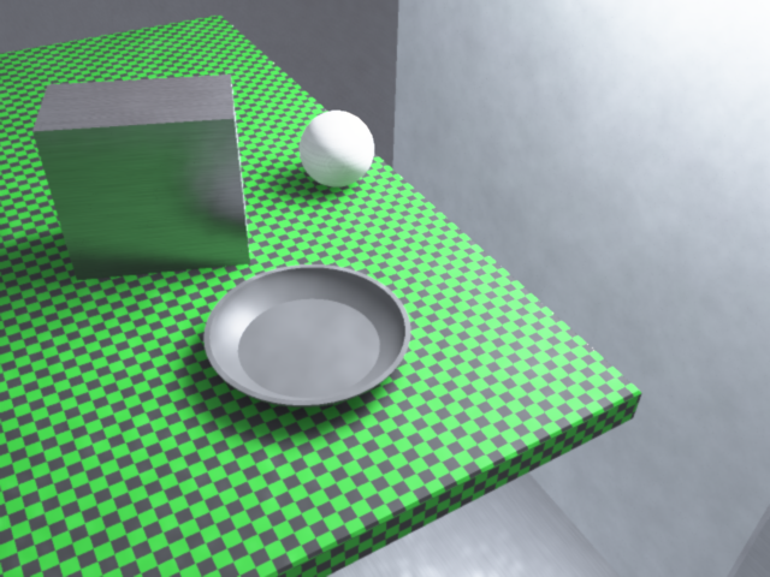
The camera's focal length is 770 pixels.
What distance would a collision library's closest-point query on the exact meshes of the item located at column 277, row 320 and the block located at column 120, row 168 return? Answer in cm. 4
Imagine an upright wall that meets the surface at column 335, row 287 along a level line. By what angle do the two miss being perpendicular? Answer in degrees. 38
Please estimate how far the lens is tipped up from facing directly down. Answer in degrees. 50
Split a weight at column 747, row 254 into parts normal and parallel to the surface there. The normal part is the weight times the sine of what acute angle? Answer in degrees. 0
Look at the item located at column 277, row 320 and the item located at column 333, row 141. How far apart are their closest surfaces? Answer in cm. 12
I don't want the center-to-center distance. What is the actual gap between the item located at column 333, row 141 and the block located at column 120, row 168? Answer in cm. 6
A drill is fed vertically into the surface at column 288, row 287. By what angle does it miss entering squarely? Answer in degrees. 38
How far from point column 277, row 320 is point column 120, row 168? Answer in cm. 15
